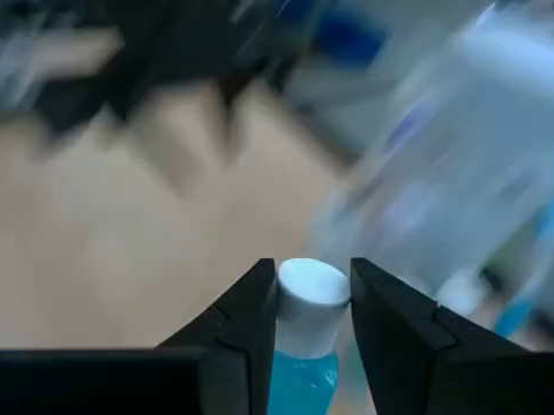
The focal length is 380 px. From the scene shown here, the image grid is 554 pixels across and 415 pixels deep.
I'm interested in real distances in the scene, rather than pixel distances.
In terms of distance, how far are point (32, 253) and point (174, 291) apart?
4.48 inches

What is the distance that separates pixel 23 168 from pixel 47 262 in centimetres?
11.5

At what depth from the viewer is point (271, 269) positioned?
0.096 metres

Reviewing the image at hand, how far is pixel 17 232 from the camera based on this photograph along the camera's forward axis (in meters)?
0.294

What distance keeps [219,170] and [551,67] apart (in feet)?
0.948

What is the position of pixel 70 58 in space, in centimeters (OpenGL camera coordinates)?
(-25.4, 18.4, -45.4)

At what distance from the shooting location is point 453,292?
21.6 centimetres

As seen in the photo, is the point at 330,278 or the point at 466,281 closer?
the point at 330,278

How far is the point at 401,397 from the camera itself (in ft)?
0.230

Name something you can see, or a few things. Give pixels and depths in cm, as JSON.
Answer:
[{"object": "white cap", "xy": [311, 291], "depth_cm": 9.8}]

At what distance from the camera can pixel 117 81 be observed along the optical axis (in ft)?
0.707

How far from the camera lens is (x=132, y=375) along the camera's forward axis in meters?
0.035

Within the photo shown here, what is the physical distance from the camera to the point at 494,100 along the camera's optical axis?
20.4 cm

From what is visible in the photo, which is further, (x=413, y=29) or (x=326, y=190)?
(x=413, y=29)

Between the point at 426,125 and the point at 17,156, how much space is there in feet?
1.186

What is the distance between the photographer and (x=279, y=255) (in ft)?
1.082

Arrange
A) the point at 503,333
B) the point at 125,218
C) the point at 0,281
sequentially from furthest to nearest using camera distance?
the point at 125,218 > the point at 0,281 > the point at 503,333

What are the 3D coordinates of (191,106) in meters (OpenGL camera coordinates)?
(-0.108, 0.126, -0.465)
